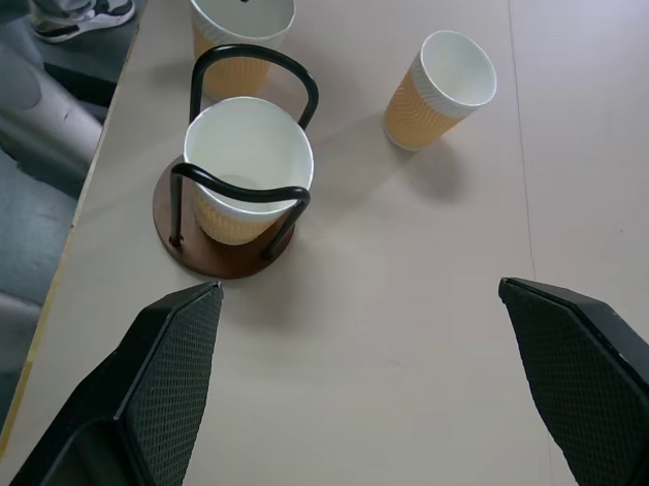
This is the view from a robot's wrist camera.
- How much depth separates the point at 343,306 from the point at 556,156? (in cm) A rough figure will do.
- 14 cm
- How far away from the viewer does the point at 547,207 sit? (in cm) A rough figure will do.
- 43 cm
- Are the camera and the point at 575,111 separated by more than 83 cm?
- Nope
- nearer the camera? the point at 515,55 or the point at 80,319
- The point at 80,319
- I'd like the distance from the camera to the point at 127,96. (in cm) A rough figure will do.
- 31 cm
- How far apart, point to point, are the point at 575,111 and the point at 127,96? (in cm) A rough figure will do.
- 49 cm
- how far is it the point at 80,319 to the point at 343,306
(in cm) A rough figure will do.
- 18 cm
